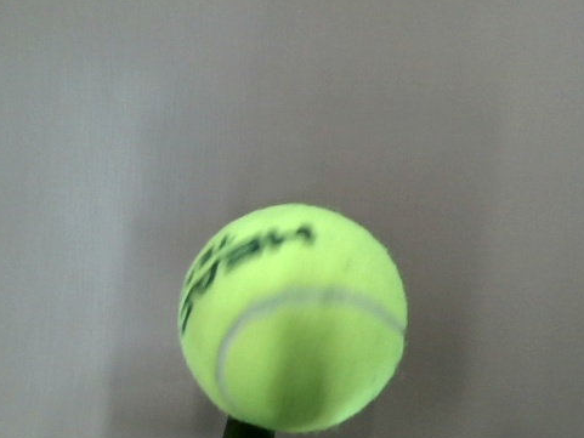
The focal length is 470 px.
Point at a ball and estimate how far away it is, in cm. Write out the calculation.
Position in the image: (292, 322)
Endpoints: (179, 318), (406, 318)
Size in the image = 406 - 179 = 227 px
True size ~ 6.1 cm
Distance = focal length * true size / size in the image = 470 * 6.1 / 227 = 12.6 cm
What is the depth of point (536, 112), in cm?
17.7
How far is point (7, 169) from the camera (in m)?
0.157
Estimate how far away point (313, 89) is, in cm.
16.7
